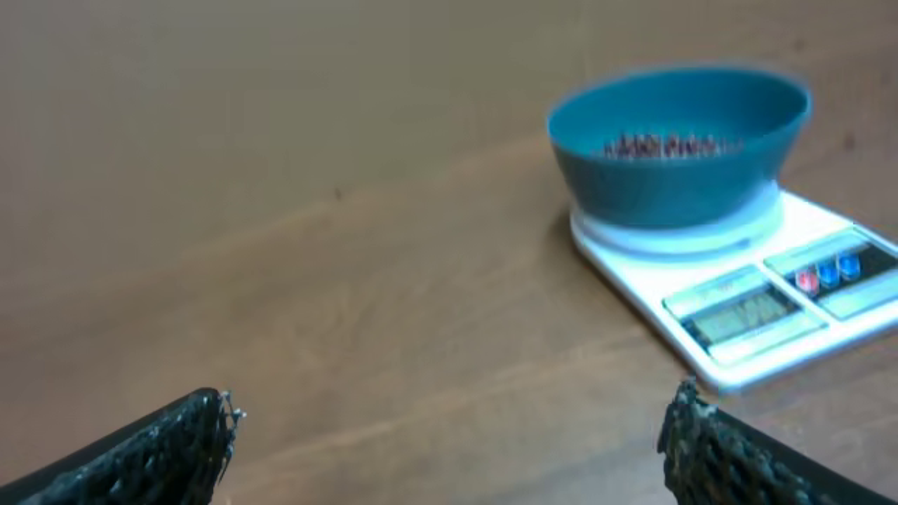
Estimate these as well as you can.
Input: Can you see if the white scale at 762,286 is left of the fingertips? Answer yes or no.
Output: No.
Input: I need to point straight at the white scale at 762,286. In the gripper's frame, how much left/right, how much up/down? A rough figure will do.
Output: 19 centimetres right, then 7 centimetres down.
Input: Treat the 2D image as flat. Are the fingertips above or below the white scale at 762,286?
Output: Below.
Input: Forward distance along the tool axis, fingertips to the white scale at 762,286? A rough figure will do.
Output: 17 centimetres.
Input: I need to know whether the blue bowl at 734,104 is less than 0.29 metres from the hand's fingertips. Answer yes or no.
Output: No.
